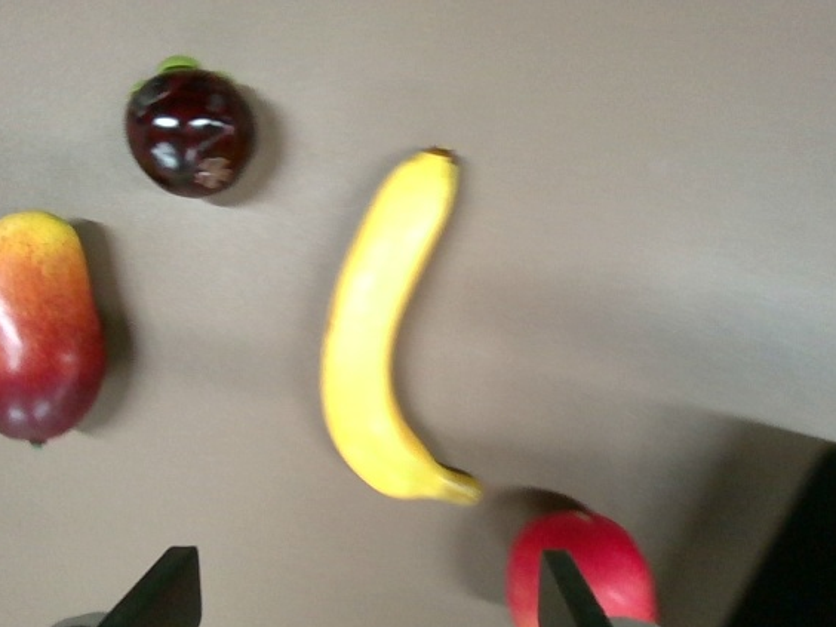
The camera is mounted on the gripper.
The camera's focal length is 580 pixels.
How far forward of the tool tip is the red apple @ (605, 555), along the tool axis? Give it in centimetres.
Answer: Moving straight along its axis, the tool tip reaches the level of the red apple @ (605, 555) after 11.1 cm.
pointing at the banana @ (402, 226): required horizontal and vertical move
Give it in centimetres.
Answer: Relative to where the gripper currently aims, the banana @ (402, 226) lies 0.9 cm to the right and 11.8 cm up.
does the tool need to go right to center on the red apple @ (605, 555)
(Y/N)
Answer: Y
The banana @ (402, 226) — how far ahead of the fingertips along the approach axis? Give it in centimetres.
Answer: The forward distance from the fingertips along the gripper's axis to the banana @ (402, 226) is 12.5 cm.
